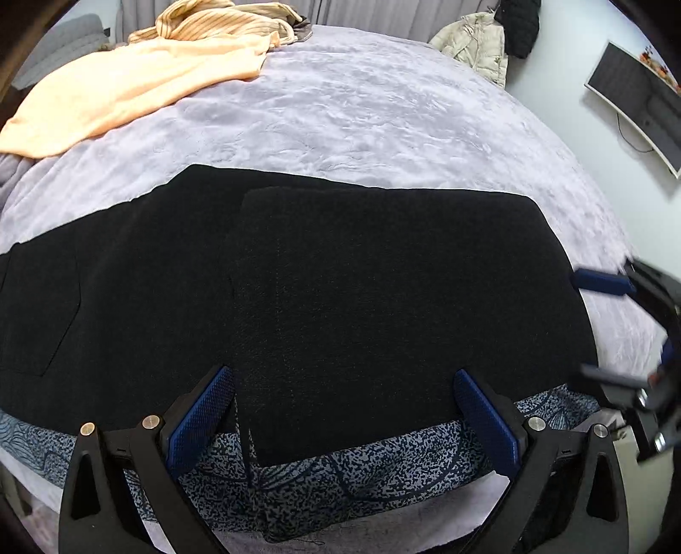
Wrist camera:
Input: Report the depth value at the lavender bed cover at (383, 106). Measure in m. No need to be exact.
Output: 0.28
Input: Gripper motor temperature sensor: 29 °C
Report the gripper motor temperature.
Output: 29 °C
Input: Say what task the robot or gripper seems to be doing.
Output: Folding a garment
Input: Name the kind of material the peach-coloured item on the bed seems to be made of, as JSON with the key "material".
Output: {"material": "fabric"}
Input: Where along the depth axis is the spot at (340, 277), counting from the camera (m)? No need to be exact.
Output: 0.13
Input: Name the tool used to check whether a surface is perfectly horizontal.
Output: A spirit level
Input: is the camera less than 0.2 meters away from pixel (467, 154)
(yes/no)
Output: no
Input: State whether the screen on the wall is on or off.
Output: Off
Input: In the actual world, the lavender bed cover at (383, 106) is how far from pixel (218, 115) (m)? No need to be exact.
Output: 0.21
